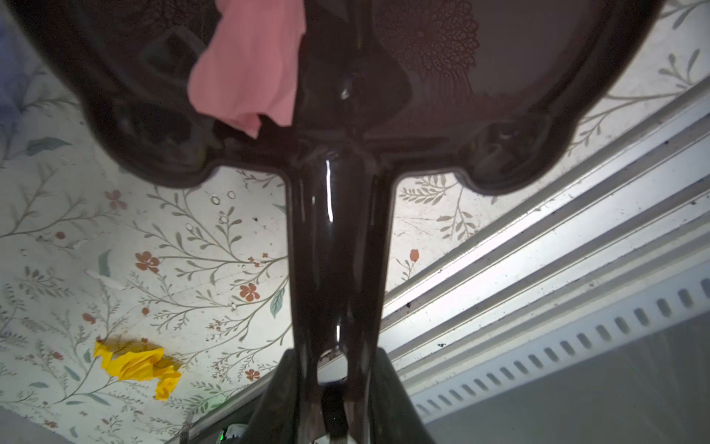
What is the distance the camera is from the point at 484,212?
143 mm

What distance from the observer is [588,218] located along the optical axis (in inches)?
5.43

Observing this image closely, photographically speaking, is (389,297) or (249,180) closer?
(249,180)

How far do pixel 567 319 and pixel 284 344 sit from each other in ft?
0.673

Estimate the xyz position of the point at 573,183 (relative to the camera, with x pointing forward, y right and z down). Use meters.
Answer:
(0.132, 0.127, -0.019)

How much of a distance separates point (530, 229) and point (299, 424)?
0.153 meters

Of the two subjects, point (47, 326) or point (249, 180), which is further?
point (47, 326)

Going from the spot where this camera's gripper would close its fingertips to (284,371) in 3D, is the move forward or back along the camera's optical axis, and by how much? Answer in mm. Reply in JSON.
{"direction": "back", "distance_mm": 21}

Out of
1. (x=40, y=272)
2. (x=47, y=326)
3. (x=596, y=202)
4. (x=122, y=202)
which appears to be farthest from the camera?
(x=47, y=326)

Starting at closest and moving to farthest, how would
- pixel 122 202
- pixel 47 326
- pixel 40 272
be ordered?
1. pixel 122 202
2. pixel 40 272
3. pixel 47 326

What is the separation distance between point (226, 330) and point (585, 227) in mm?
254

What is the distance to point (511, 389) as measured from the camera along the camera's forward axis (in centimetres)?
20.2

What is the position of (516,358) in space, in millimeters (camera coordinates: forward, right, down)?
(186, 137, 97)

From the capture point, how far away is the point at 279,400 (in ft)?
0.214

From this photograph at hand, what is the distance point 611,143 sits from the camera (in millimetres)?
122

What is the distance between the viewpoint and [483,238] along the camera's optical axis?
0.150 meters

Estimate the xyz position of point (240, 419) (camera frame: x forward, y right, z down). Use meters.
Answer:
(0.243, -0.091, 0.182)

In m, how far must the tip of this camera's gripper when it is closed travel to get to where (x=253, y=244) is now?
0.098

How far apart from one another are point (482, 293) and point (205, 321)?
21.2 centimetres

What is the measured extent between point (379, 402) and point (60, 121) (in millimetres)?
213

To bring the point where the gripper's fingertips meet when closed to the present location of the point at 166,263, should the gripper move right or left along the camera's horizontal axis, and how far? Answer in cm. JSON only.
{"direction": "left", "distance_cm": 12.2}

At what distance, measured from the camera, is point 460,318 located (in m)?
0.179

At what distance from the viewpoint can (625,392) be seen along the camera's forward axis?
0.624 feet

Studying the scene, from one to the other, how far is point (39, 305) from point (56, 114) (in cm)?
17.9

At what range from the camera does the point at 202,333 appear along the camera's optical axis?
0.212m

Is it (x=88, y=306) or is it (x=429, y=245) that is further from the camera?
(x=88, y=306)

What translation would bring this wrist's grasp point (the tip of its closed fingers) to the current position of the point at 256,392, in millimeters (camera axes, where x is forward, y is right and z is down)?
(147, -74, 104)
